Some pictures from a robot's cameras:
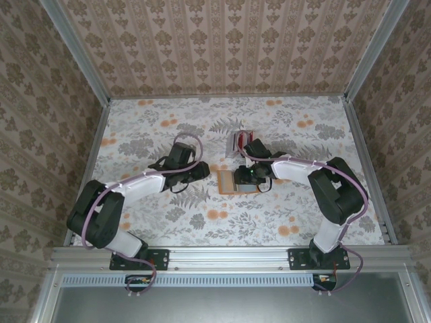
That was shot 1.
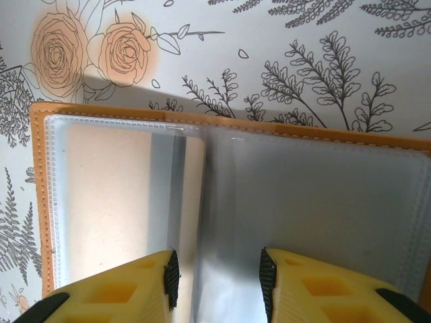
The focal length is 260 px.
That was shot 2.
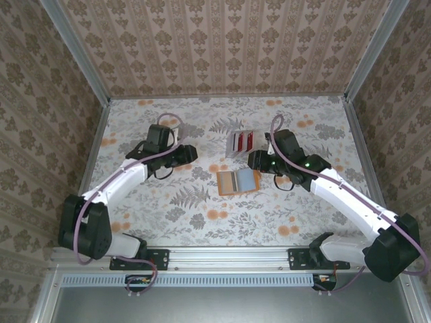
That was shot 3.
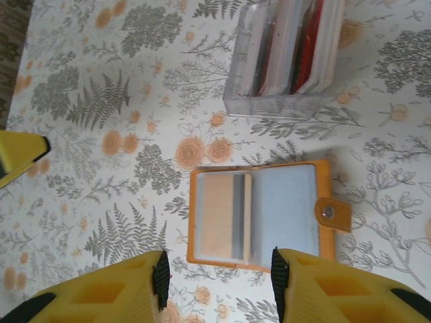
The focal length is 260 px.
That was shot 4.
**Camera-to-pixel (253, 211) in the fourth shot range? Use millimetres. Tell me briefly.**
Close to 265 millimeters.

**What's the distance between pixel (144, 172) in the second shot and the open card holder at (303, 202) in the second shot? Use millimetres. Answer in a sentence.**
That's roughly 57 millimeters.

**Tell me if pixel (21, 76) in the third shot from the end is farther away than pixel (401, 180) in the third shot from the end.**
Yes

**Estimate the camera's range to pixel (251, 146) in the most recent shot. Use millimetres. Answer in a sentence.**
It's about 288 millimeters away.

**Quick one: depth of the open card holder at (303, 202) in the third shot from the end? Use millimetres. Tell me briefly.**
Looks like 83 millimeters.

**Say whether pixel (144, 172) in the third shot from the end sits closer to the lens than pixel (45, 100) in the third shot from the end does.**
Yes

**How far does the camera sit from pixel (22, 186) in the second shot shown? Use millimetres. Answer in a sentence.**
Pixel (22, 186) in the second shot shown sits about 156 millimeters away.

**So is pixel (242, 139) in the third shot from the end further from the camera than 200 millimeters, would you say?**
No

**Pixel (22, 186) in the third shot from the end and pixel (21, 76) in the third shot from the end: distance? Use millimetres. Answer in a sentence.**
That's roughly 64 millimeters.

